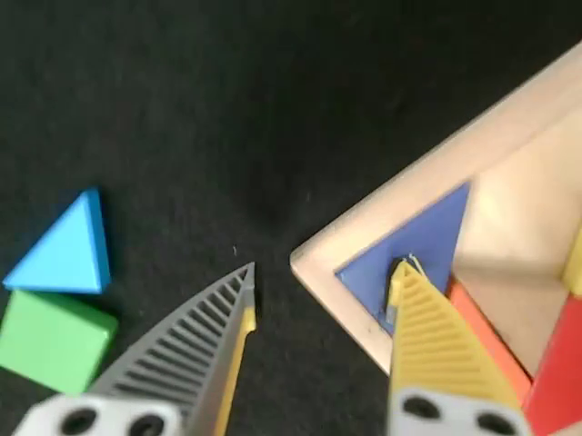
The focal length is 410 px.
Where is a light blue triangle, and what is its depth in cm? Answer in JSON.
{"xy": [68, 250], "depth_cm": 13.1}
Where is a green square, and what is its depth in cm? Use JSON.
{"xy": [50, 337], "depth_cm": 14.1}
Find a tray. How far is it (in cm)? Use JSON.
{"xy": [365, 232], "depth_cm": 12.2}
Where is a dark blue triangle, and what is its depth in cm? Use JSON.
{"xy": [436, 244], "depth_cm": 12.3}
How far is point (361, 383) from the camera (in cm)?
15.2
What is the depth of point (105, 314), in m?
0.146
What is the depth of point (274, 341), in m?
0.147
